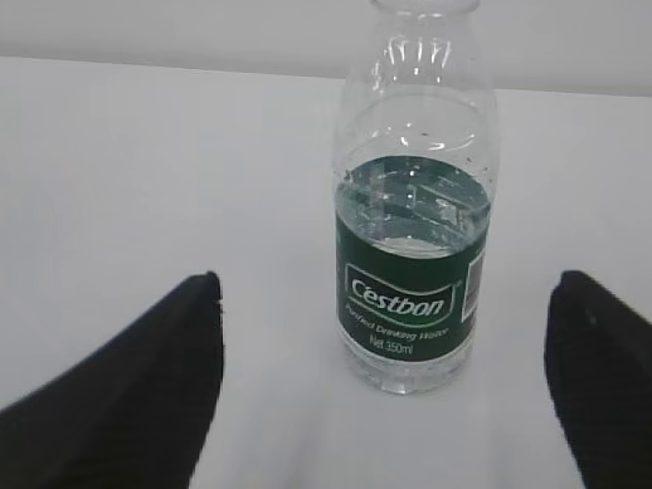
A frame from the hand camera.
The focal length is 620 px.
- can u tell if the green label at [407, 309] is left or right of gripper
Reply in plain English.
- The side of the gripper that the green label at [407, 309] is on is the right.
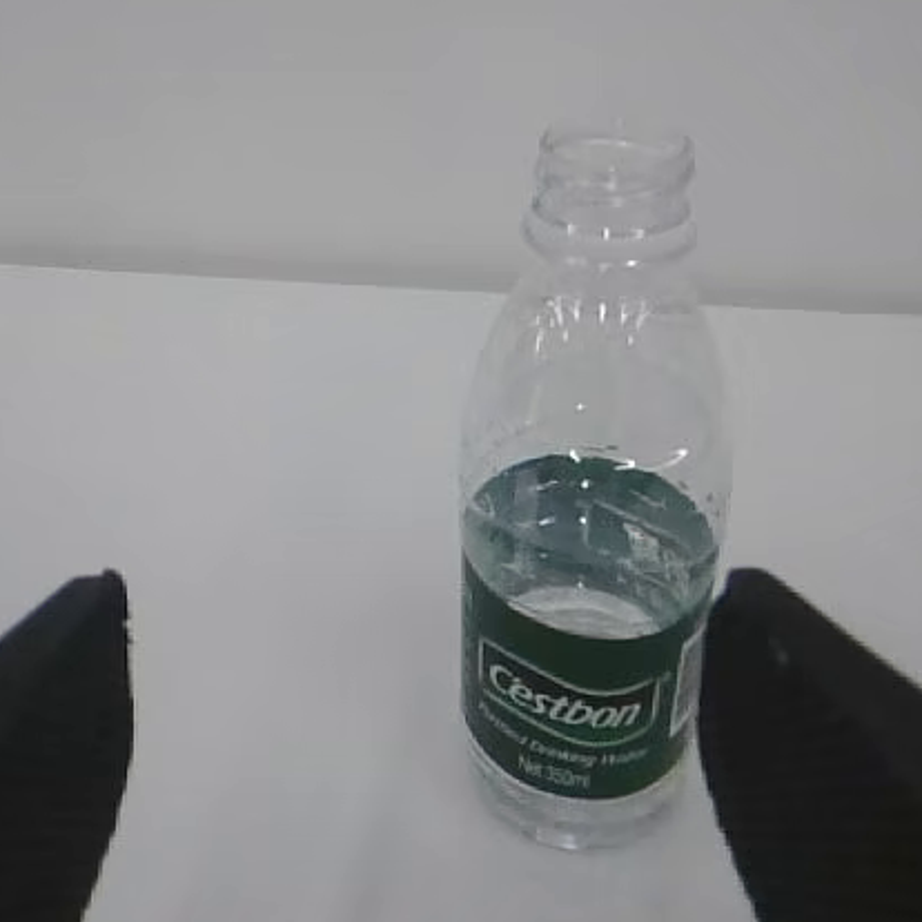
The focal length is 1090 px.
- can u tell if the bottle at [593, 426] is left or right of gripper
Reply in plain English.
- The side of the gripper that the bottle at [593, 426] is on is the right.
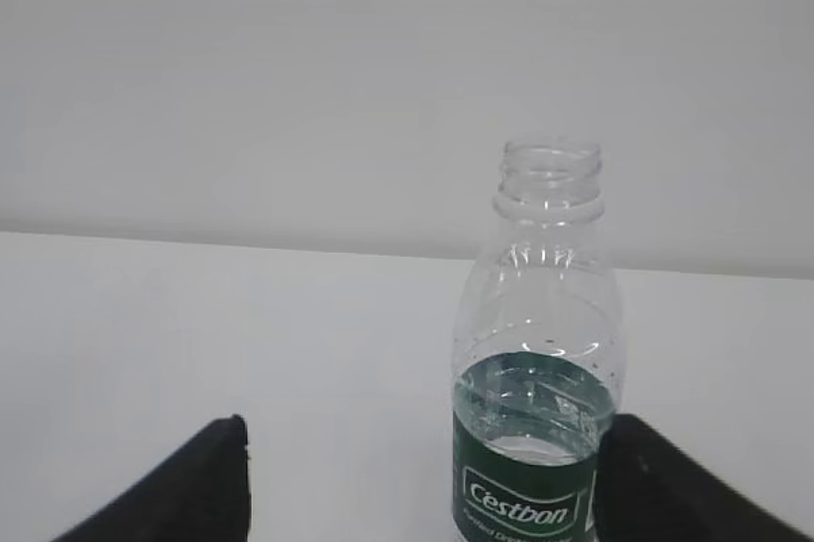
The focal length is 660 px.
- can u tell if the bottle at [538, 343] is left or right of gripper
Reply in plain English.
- The side of the gripper that the bottle at [538, 343] is on is the right.
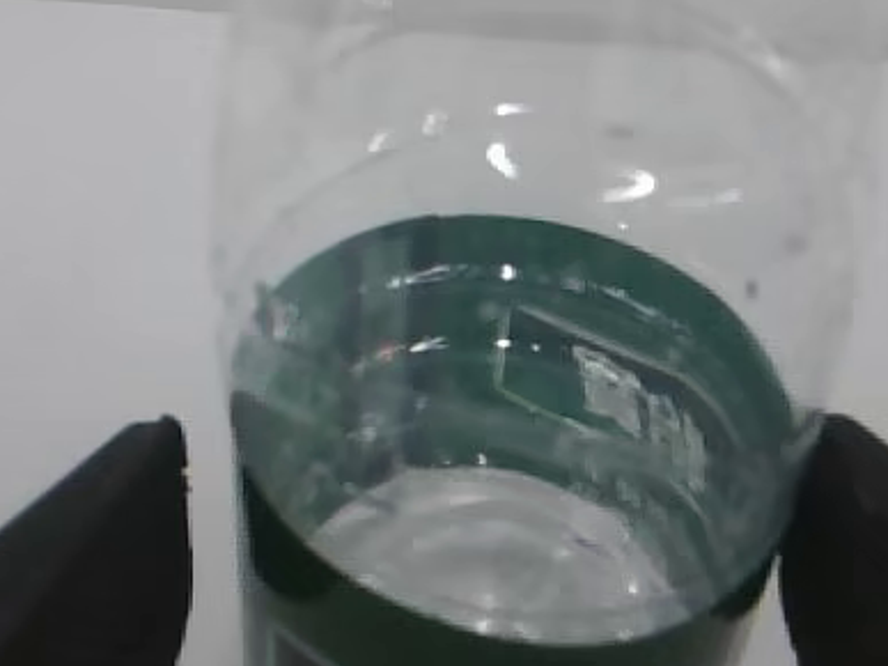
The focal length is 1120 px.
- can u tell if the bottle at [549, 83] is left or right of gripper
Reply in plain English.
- The side of the gripper that the bottle at [549, 83] is on is the right.
